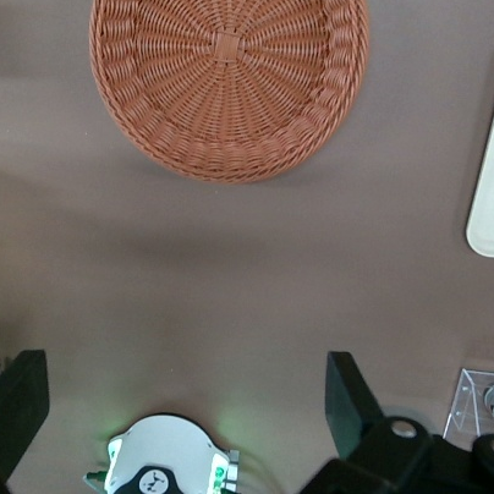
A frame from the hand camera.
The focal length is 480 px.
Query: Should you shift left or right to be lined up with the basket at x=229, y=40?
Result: Right, as far as I can tell.
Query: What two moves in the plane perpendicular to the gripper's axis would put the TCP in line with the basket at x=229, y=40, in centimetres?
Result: You'd move 1.8 cm right and 17.6 cm up.
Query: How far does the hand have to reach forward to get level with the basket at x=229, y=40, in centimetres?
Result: 40.8 cm forward.
